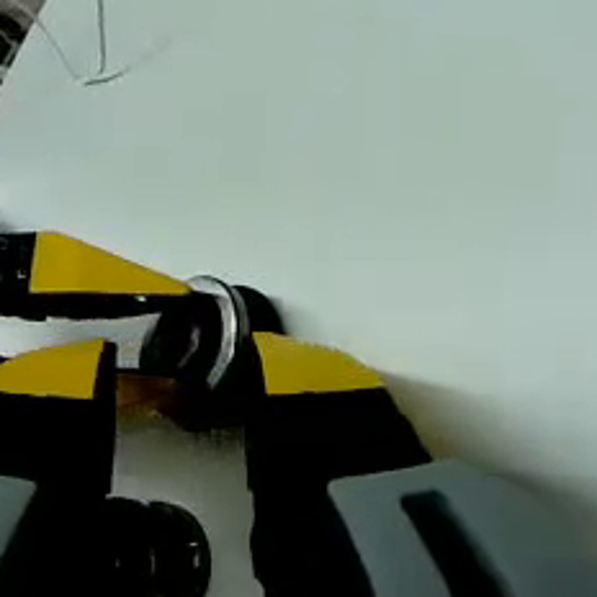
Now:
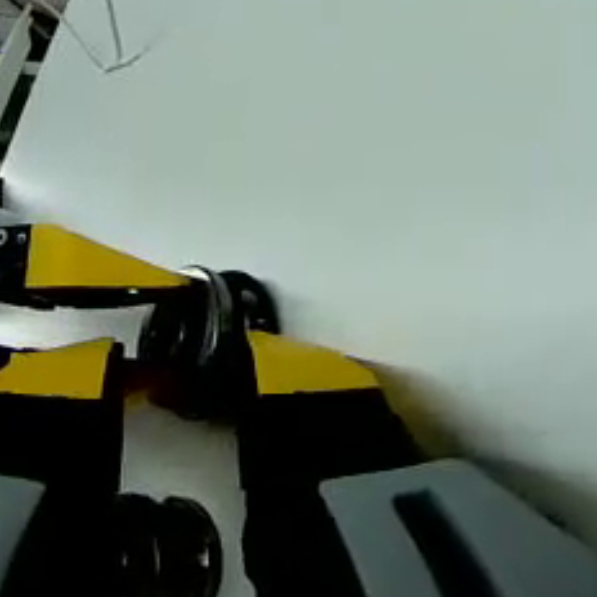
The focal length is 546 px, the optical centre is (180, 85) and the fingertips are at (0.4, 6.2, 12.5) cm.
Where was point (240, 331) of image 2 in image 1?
[246, 340]
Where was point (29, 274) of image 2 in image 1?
[33, 279]
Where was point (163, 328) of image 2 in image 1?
[169, 337]
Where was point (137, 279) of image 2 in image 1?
[145, 287]
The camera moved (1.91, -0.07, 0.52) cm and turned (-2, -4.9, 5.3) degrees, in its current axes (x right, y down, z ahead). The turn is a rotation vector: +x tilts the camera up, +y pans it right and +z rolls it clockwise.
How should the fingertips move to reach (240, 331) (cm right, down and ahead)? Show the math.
Match in image 1: (246, 340)
Lens distortion: large, but it mostly cancels out here
Corrected for the turn = (246, 340) rotated by (2, 4.9, -5.3) degrees = (315, 312)
Disparity in x = 315 - 240 = 75 px
Pixels from centre = 315 - 180 = 135 px
Depth = (focal length * move right - pixels from centre * move ahead) / disparity = (546 * 1.91 - 135 * 0.52) / 75 = (1042.86 - 70.2) / 75 = 972.66 / 75 = 13.0 cm
Right of the camera: about 1.5 cm
Down from the camera: about 6.3 cm
From the fingertips = (right, down, depth) - fingertips = (1.5, 6.3, 13.0) - (0.4, 6.2, 12.5) = (1.1, 0.1, 0.5) cm
Between the fingers? yes
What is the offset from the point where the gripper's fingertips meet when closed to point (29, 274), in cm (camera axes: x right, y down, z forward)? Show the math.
Match in image 1: (33, 279)
Lens distortion: large, but it mostly cancels out here
Corrected for the turn = (33, 279) rotated by (2, 4.9, -5.3) degrees = (100, 265)
Disparity in x = 100 - 29 = 71 px
Pixels from centre = 100 - 180 = -80 px
Depth = (focal length * move right - pixels from centre * move ahead) / disparity = (546 * 1.91 - (-80) * 0.52) / 71 = (1042.86 - (-41.6)) / 71 = 1084.46 / 71 = 15.3 cm
Right of the camera: about -4.5 cm
Down from the camera: about 5.6 cm
From the fingertips = (right, down, depth) - fingertips = (-4.5, 5.6, 15.3) - (0.4, 6.2, 12.5) = (-4.9, -0.6, 2.8) cm
Between the fingers? no
